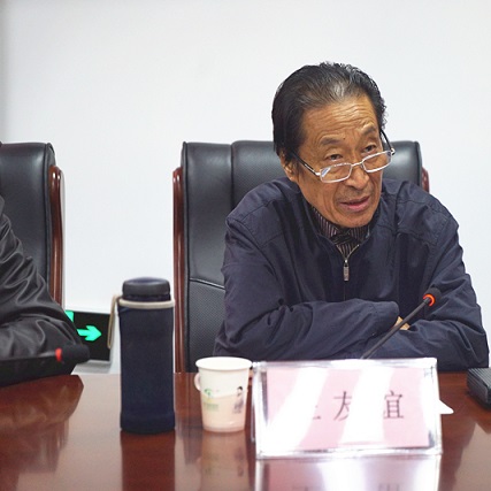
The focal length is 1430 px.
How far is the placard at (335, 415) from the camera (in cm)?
171.8
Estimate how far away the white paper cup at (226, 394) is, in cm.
180.6
